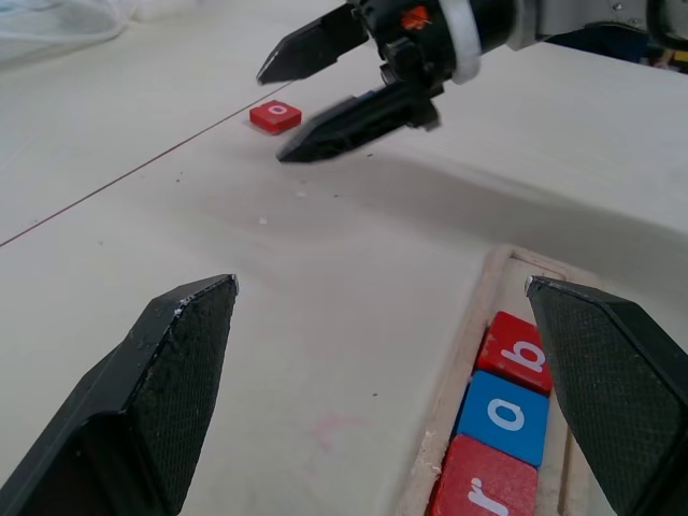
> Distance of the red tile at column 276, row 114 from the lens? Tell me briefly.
The red tile at column 276, row 114 sits about 324 millimetres away.
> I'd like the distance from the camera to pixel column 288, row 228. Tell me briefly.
Depth: 245 millimetres.
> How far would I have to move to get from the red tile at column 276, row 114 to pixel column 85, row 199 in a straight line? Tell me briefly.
I'd say 147 millimetres.
